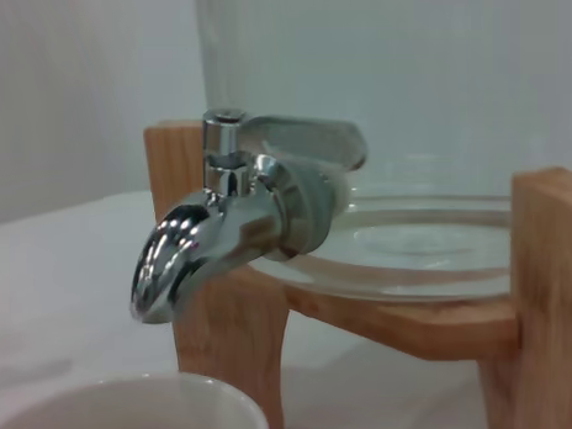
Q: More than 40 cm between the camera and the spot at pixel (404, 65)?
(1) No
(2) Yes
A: 1
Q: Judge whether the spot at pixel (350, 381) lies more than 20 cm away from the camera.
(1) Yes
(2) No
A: 1
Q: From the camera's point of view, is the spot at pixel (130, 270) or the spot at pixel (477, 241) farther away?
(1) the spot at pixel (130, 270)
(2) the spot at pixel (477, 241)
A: 1
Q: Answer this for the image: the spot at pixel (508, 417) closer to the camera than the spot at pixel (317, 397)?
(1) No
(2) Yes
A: 2
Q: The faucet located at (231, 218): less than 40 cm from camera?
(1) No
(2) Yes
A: 2
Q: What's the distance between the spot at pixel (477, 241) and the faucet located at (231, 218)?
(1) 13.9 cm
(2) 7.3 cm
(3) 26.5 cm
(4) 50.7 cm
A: 2
